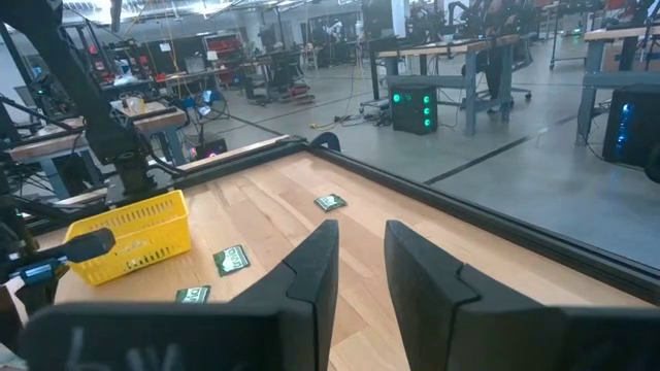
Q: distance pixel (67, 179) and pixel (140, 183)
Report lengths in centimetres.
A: 155.7 centimeters
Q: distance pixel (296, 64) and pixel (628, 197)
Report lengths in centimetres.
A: 363.6 centimeters
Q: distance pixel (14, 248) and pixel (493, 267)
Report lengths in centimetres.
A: 45.9 centimeters
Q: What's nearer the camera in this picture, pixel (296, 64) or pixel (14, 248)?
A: Pixel (14, 248)
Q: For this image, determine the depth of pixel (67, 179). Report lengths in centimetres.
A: 180.0 centimeters
